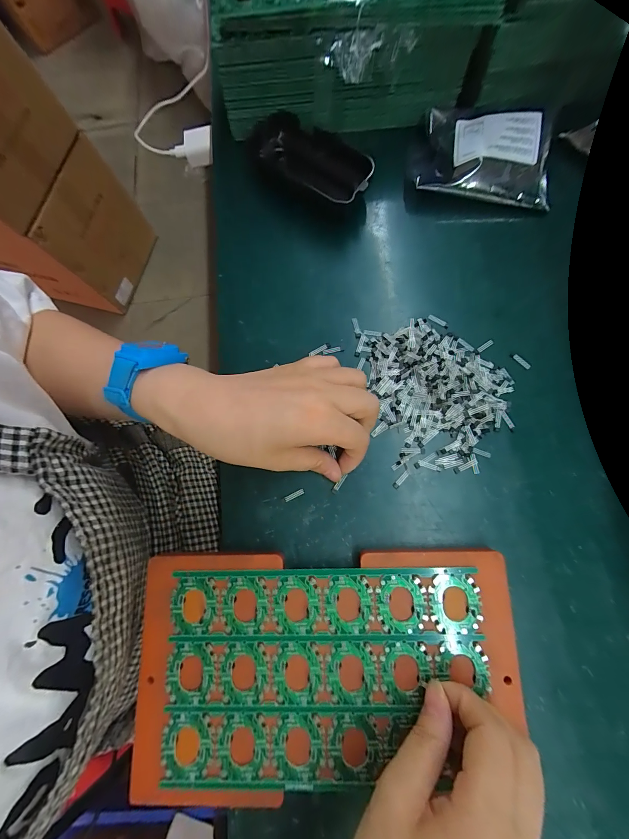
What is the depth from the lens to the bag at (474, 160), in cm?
27.7
